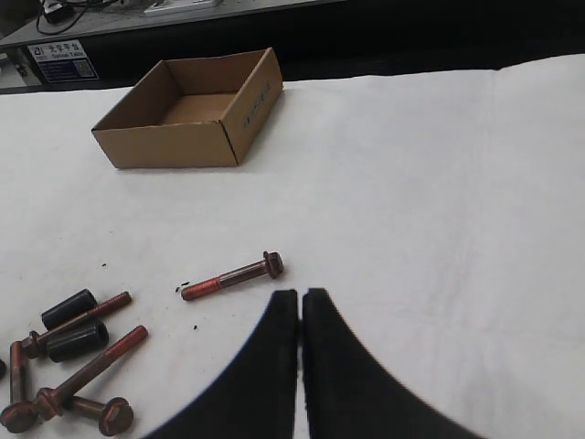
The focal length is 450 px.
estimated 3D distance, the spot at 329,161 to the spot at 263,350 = 32.5 centimeters
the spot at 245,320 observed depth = 29.5 centimeters
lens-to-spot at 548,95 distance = 40.8 centimeters
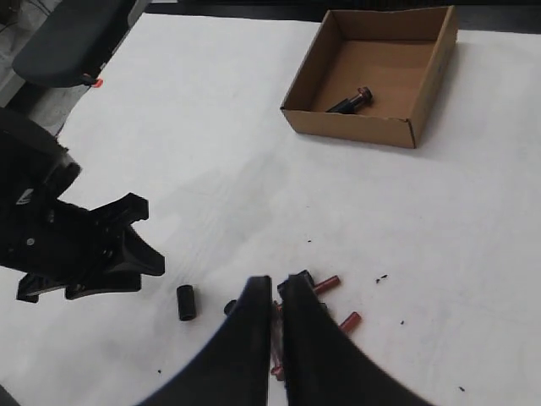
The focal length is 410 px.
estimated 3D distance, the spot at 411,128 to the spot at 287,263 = 18.5 centimeters
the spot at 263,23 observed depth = 64.2 centimeters
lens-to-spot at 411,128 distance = 40.6 centimeters
